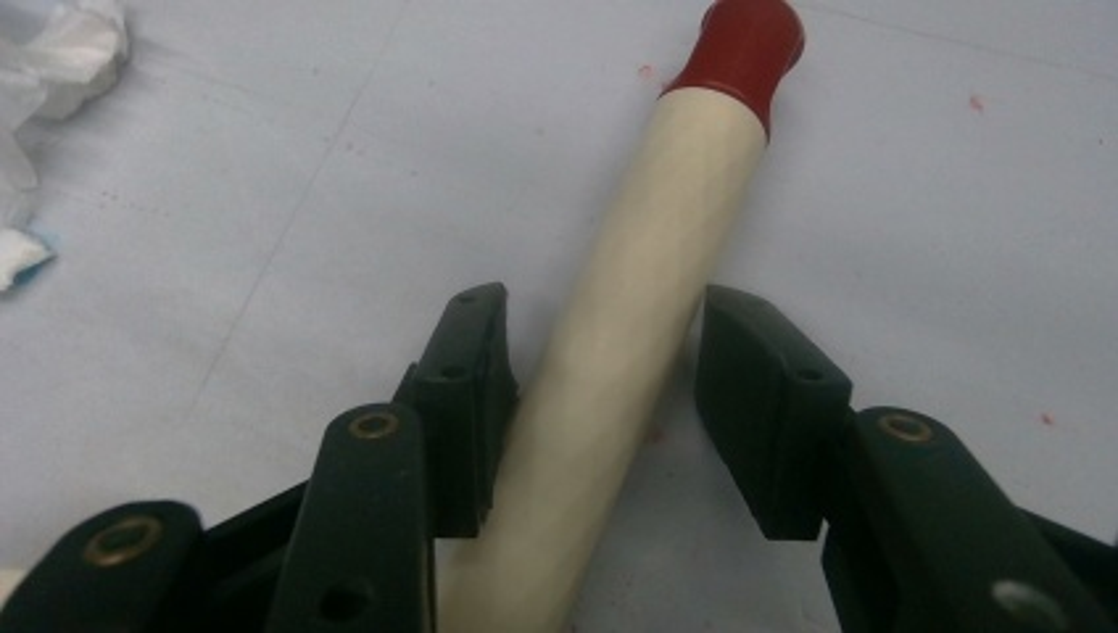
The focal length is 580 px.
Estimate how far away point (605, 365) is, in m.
0.084
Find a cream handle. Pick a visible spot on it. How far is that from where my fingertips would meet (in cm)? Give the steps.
Where the fingertips would meet: at (603, 349), depth ~ 11.2 cm
Cream handle: at (634, 304), depth ~ 8.6 cm
Ahead = object depth - fingertip depth = 8.6 - 11.2 = -2.6 cm
Right of the fingertips ~ 0.3 cm
Down from the fingertips ~ -0.8 cm
Total distance = sqrt(ahead**2 + right**2 + down**2) = sqrt((-2.6)**2 + 0.3**2 + (-0.8)**2) = 2.7 cm
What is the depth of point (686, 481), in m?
0.104
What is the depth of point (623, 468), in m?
0.084
